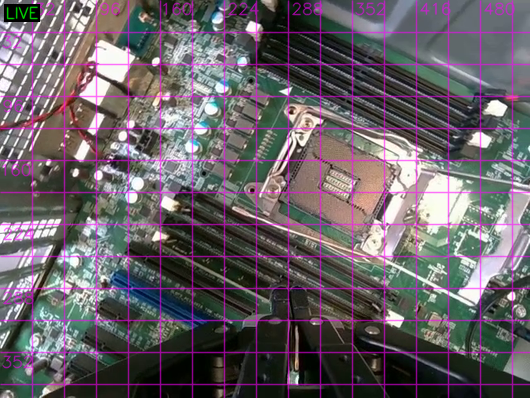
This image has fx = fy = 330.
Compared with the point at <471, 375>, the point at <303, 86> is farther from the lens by 0.12 m.
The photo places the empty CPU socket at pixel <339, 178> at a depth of 0.20 m.
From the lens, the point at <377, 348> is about 0.10 m away.
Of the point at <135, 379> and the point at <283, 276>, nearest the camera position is the point at <135, 379>.
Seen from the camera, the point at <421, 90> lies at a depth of 0.20 m.
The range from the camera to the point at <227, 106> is 0.21 m.
